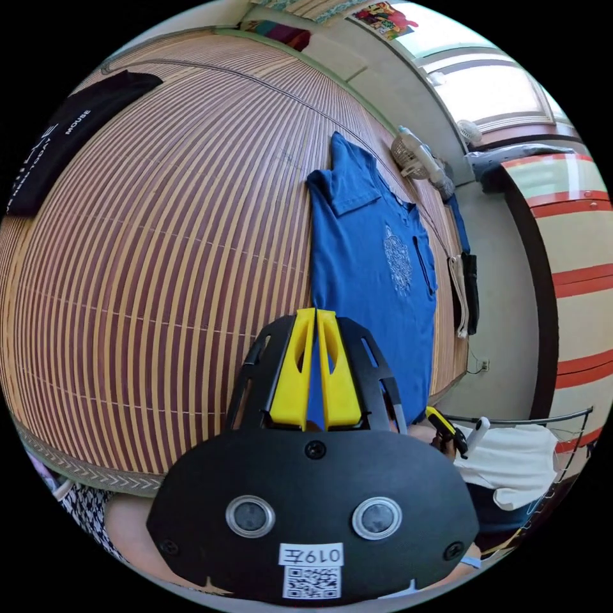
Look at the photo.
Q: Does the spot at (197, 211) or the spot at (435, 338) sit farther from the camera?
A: the spot at (435, 338)
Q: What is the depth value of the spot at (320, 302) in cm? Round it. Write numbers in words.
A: twenty-nine centimetres
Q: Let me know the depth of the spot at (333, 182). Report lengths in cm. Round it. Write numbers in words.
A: thirty centimetres
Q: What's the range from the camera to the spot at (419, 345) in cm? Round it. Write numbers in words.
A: fifty-seven centimetres
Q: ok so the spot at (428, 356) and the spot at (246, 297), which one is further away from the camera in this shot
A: the spot at (428, 356)
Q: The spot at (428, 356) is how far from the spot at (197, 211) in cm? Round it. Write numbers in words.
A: eighty-three centimetres
